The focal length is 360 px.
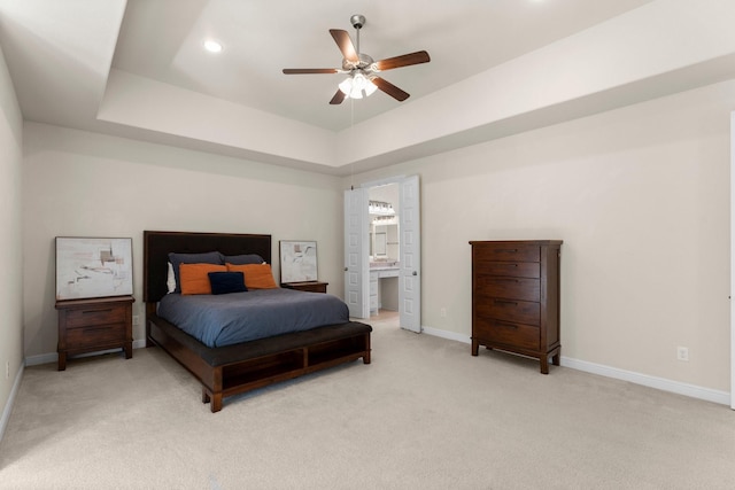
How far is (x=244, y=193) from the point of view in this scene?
5270mm

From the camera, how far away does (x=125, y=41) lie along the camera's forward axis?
3.19 meters

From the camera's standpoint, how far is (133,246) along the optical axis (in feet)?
14.2

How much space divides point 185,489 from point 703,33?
4.29 meters

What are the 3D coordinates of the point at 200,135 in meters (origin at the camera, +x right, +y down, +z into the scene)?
(-2.00, -1.30, 4.34)

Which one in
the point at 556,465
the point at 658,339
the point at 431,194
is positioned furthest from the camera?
the point at 431,194

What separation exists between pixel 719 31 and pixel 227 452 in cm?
421

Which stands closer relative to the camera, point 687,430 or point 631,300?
point 687,430

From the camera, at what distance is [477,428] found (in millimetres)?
2430

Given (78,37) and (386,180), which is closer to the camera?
(78,37)

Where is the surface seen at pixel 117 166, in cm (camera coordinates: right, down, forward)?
(-291, -91, 423)

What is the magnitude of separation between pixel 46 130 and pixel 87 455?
11.3ft

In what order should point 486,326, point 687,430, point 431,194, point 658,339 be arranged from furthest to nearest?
point 431,194 → point 486,326 → point 658,339 → point 687,430

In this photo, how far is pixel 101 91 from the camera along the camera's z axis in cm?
306

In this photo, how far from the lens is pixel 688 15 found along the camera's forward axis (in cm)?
257

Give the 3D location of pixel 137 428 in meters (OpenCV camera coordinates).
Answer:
(-1.54, 1.23, 2.42)

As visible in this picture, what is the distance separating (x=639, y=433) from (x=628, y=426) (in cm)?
9

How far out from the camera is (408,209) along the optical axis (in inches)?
206

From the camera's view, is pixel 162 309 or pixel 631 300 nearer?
pixel 631 300

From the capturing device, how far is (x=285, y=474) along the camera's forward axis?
195cm

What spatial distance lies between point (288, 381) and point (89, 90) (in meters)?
3.00

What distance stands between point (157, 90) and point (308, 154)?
202cm

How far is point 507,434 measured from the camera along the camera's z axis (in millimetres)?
2355
